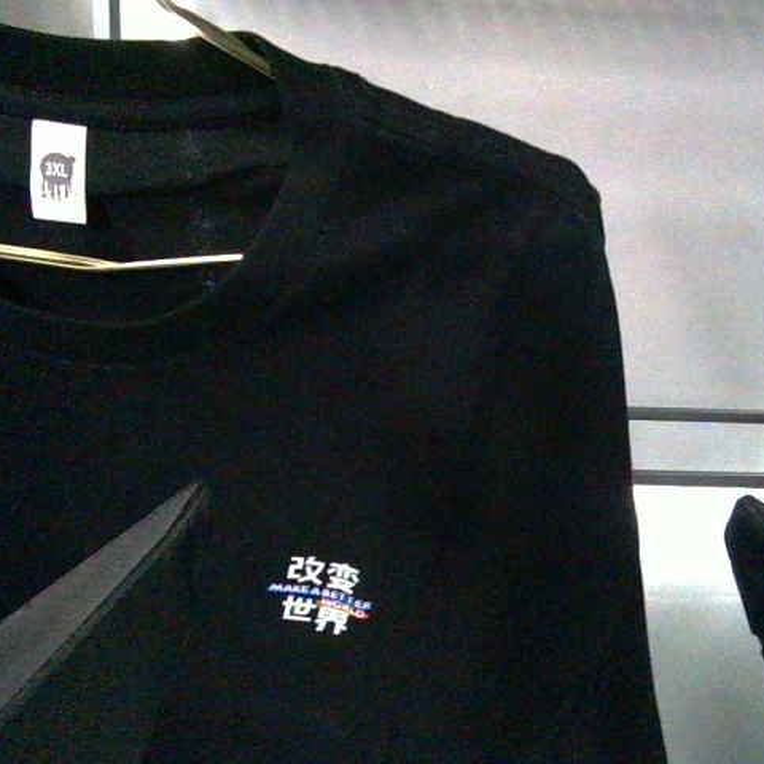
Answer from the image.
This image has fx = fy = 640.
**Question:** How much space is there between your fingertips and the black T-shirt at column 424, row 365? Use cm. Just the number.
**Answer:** 15.6

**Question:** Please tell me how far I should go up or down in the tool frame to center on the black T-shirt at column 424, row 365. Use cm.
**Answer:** down: 5.2

